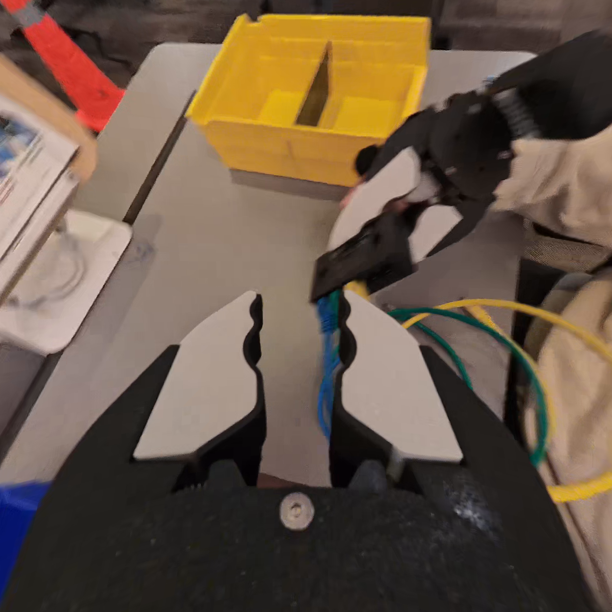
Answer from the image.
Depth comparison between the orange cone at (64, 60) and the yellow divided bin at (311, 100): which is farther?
The orange cone lies farther out.
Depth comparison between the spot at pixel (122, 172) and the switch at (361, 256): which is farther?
The spot at pixel (122, 172) lies farther out.
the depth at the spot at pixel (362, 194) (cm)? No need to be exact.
22cm or so.
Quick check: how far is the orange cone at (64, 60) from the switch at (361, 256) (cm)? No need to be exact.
Roughly 201cm.
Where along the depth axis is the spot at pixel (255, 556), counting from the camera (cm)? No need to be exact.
Roughly 4cm.
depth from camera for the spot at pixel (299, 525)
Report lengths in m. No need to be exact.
About 0.05m.
